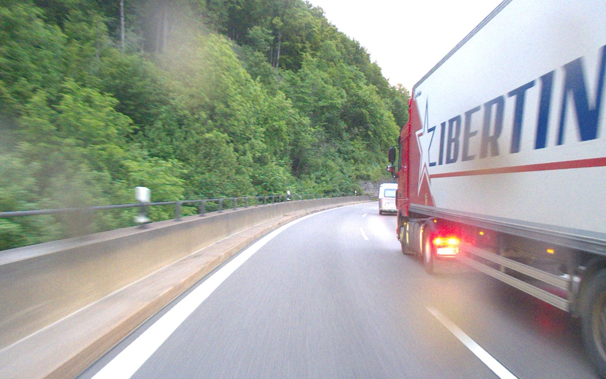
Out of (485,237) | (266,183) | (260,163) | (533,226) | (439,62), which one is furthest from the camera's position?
(260,163)

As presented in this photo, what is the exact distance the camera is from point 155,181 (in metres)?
36.4

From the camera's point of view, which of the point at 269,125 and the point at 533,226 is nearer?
the point at 533,226

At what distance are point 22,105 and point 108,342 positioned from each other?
143 feet

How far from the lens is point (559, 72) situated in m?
5.73

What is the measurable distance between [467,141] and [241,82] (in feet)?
178

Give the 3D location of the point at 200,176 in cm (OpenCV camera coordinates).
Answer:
(-887, -106, 4932)

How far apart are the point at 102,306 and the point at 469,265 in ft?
20.7

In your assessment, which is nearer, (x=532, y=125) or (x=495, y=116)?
(x=532, y=125)

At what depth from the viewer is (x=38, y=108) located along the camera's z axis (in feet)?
125

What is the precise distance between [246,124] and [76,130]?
31854mm

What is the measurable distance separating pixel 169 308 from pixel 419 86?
7922 millimetres

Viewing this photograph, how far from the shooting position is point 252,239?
1710cm

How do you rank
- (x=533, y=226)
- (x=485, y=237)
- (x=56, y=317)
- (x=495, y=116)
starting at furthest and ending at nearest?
(x=485, y=237)
(x=495, y=116)
(x=533, y=226)
(x=56, y=317)

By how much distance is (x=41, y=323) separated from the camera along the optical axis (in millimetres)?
5418

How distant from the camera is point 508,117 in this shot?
23.4 ft

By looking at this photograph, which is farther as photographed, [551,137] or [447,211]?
[447,211]

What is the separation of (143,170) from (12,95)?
14608mm

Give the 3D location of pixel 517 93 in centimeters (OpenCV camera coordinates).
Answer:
(257, -110, 682)

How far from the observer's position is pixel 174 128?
54.2 m

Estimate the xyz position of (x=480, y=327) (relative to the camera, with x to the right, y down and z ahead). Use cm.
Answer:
(212, 157, 677)

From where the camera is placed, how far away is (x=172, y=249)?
10.6 m

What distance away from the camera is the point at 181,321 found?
262 inches
